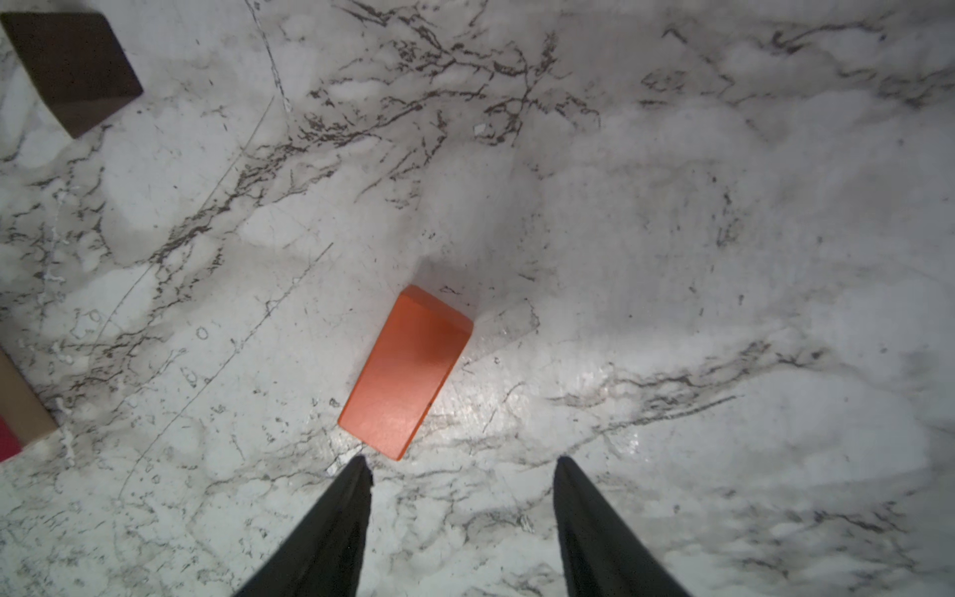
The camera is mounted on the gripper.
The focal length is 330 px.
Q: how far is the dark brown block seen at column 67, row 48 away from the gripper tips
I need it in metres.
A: 0.194 metres
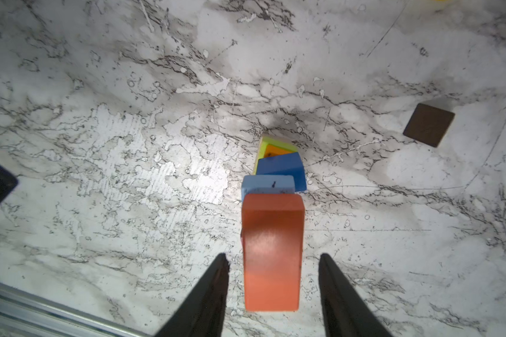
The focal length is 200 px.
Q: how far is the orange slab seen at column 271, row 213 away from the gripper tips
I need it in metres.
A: 0.025 metres
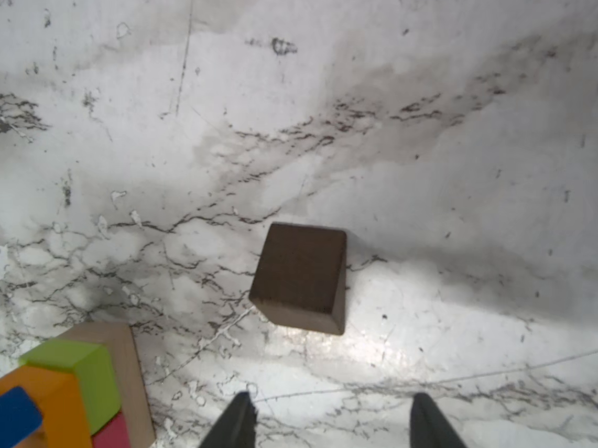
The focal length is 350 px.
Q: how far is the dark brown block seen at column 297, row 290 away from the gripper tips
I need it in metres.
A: 0.037 metres
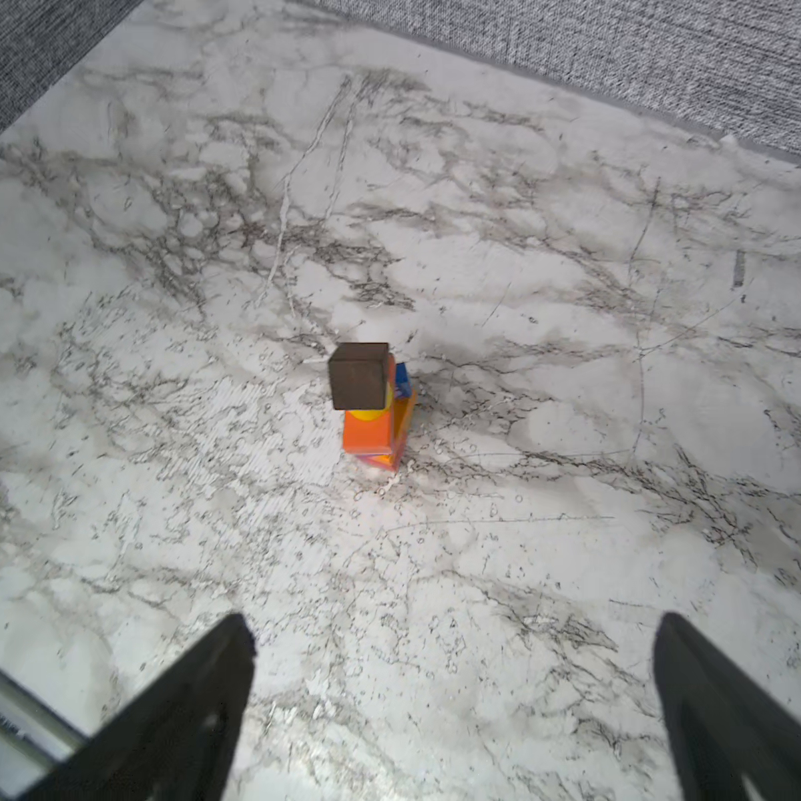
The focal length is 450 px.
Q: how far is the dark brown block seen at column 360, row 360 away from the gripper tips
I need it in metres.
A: 0.172 metres
